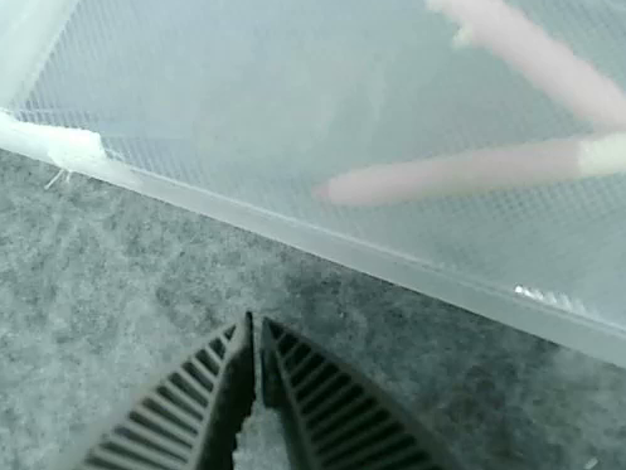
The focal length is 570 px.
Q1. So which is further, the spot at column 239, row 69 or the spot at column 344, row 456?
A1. The spot at column 239, row 69

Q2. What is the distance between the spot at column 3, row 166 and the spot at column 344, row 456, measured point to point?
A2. 0.150 meters

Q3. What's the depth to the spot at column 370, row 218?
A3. 0.162 meters

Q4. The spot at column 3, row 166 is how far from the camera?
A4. 0.182 meters

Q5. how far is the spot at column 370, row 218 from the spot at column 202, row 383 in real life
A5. 0.072 meters

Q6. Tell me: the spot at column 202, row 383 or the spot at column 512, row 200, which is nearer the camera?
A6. The spot at column 202, row 383

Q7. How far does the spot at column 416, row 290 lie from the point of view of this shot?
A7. 0.157 meters

